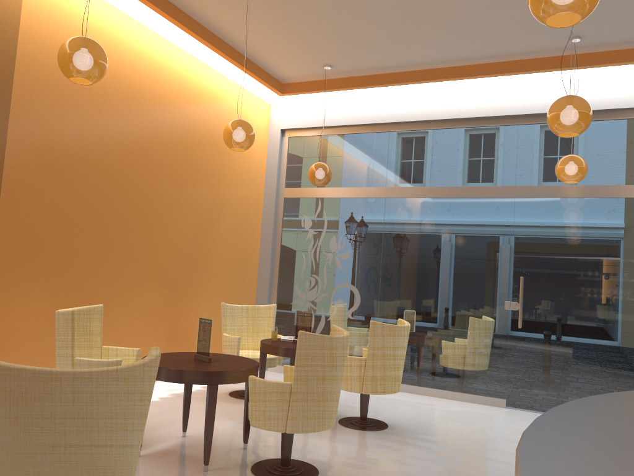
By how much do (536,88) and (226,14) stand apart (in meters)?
3.71

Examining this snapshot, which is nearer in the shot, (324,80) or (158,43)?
(158,43)

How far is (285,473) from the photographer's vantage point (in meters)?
3.76

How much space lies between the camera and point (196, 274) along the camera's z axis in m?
6.69

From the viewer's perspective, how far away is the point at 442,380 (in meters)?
6.79

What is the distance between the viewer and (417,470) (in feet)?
13.4

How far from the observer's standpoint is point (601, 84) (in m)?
6.27

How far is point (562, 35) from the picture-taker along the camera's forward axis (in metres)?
5.59

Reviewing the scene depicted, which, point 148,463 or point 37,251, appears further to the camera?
point 37,251

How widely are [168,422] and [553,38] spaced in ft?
17.5

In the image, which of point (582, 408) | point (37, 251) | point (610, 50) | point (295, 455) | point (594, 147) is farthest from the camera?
point (594, 147)

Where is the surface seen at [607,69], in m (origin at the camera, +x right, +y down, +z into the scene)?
(3.20, -1.86, 6.05)

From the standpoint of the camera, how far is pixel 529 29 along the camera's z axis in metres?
5.52

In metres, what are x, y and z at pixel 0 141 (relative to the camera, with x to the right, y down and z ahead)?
(-2.52, -0.77, 4.38)

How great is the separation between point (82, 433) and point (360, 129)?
6.22m

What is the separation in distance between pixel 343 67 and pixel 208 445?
483 centimetres

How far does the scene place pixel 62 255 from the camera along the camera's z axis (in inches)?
195

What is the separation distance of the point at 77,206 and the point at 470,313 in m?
4.58

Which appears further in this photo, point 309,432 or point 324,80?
point 324,80

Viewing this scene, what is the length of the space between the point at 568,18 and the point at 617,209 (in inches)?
175

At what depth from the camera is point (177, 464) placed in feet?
12.6

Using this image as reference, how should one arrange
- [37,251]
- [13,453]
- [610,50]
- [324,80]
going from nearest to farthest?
[13,453] < [37,251] < [610,50] < [324,80]

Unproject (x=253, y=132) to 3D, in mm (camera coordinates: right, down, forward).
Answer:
(-586, -975, 5073)
